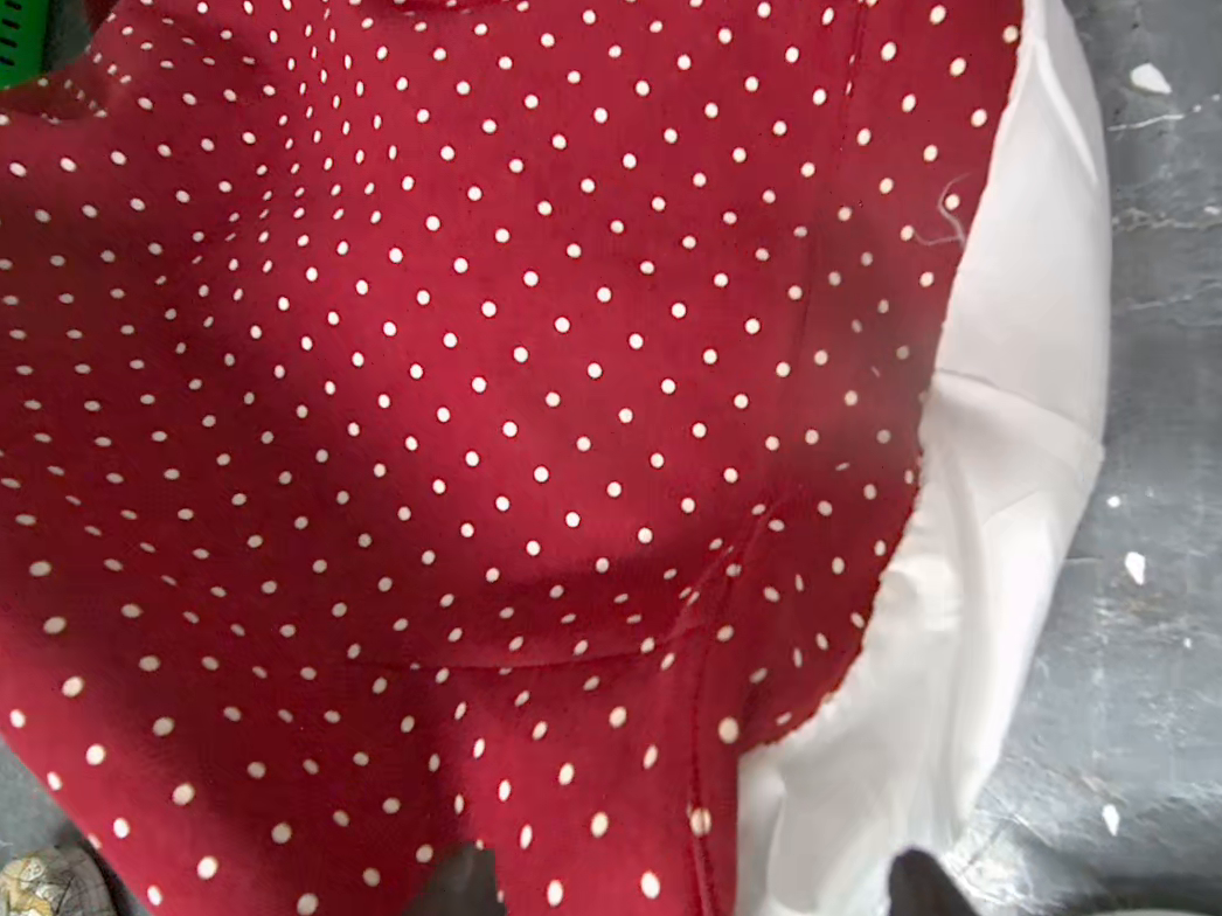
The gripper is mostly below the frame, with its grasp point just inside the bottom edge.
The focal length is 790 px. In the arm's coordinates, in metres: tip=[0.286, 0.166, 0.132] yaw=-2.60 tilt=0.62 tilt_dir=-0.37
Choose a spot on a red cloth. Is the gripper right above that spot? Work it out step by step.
Red cloth: pixel (330, 379)
Spot straight below the gripper: (890, 649)
Error right in the picture ≈ -0.146 m
Error up in the picture ≈ 0.067 m
Picture right, in the arm's axes = (cos(yaw), sin(yaw)) = (cos(-2.60), sin(-2.60)) = (-0.857, -0.516)
Picture up, in the arm's axes = (-sin(yaw), cos(yaw)) = (0.516, -0.857)
Move = error right · picture right + error up · picture up = -0.146 · (-0.857, -0.516) + 0.067 · (0.516, -0.857) = (0.160, 0.018) m
Target = tip + move = (0.286, 0.166) + (0.160, 0.018) = (0.446, 0.184) m
Length of the move = √(0.160² + 0.018²) = 0.161 m
Lined up (within 0.02 m)? 0.161 ≥ 0.02, so no
